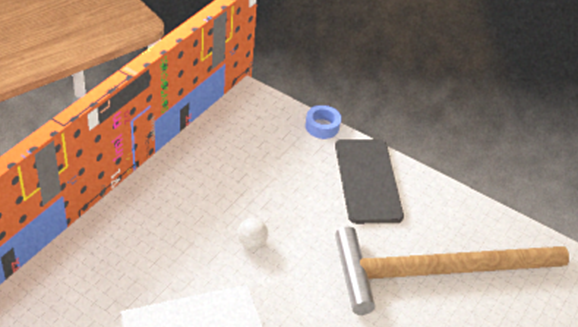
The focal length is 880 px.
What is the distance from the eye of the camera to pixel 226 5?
3.729ft

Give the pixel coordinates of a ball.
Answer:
[252,233]

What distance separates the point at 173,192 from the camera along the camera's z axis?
1.104m

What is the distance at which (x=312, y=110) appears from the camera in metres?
1.207

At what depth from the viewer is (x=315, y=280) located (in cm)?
102.6

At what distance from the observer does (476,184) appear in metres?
2.203

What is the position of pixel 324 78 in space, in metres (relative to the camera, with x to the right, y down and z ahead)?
(0.098, -0.237, 2.444)

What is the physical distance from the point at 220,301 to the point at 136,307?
0.100 metres

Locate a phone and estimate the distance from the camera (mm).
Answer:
(368, 182), 1134 mm

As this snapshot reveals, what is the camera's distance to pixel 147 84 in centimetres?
105.4

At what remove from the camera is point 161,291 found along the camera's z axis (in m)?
0.997

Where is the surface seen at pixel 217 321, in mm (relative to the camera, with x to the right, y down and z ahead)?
(-76, 168, 932)

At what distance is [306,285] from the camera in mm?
1020
